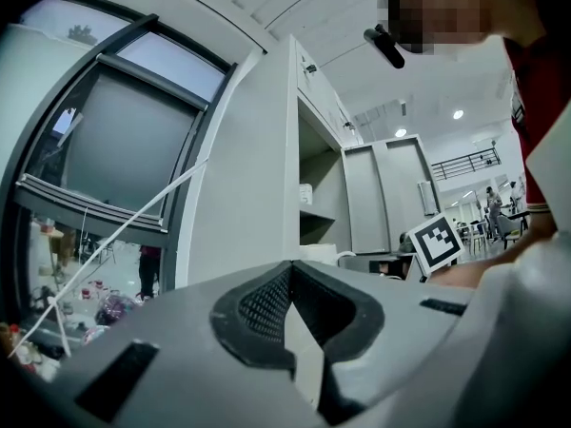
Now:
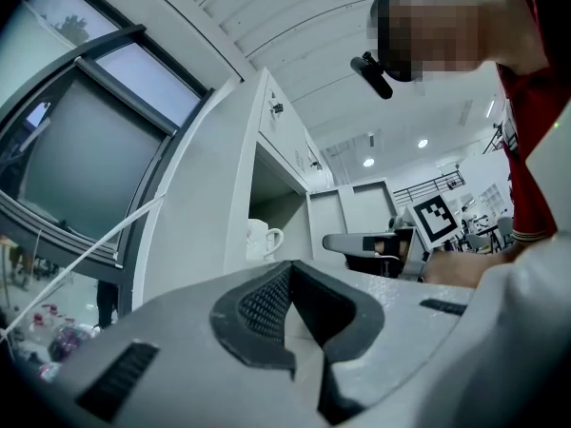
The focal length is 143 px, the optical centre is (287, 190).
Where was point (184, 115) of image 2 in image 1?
[212, 91]
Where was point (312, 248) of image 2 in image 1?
[349, 204]
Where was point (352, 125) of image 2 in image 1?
[382, 90]
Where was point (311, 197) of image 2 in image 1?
[346, 153]
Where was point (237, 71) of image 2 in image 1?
[258, 43]
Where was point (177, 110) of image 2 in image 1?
[205, 87]
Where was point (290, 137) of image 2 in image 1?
[324, 98]
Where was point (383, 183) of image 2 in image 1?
[415, 139]
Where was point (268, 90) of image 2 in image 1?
[299, 54]
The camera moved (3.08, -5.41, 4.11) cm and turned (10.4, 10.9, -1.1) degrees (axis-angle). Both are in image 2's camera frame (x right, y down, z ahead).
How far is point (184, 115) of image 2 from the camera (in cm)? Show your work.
Same point in image 1: (212, 91)
Lens distortion: too large to triangulate
Depth ≈ 97.1 cm
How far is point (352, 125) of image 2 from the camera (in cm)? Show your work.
Same point in image 1: (382, 90)
Lens distortion: too large to triangulate
Depth ≈ 185.6 cm
